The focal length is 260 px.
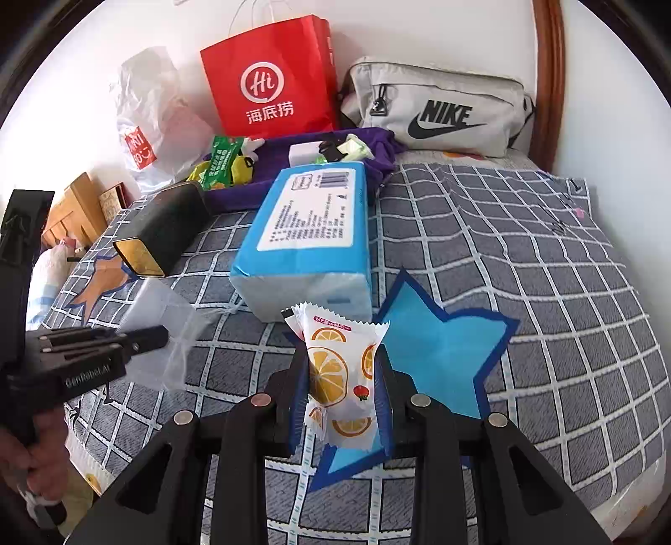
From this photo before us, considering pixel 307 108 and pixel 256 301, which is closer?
pixel 256 301

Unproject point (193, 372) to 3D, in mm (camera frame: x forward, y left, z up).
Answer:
(168, 113, -67)

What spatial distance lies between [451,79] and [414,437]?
494 mm

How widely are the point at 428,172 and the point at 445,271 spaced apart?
195 millimetres

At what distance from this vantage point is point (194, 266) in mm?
252

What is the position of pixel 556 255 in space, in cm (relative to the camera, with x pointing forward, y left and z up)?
(20.0, -22.6, 3.2)

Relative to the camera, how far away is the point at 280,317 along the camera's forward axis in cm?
18.8

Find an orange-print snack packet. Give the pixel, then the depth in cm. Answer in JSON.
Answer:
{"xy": [340, 369], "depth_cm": 11.2}

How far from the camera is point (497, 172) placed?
12.99 inches

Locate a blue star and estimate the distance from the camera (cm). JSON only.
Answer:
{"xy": [440, 352], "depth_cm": 15.5}

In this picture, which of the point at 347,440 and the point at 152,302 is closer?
the point at 347,440

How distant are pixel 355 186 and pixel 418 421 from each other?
0.608ft

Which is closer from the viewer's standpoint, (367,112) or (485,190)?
(485,190)

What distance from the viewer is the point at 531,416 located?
115 mm

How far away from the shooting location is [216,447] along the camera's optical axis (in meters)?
0.06

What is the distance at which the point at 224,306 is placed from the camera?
0.689 ft

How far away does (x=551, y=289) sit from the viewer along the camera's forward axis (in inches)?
6.94

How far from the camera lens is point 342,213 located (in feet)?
0.59

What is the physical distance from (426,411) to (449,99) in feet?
1.51
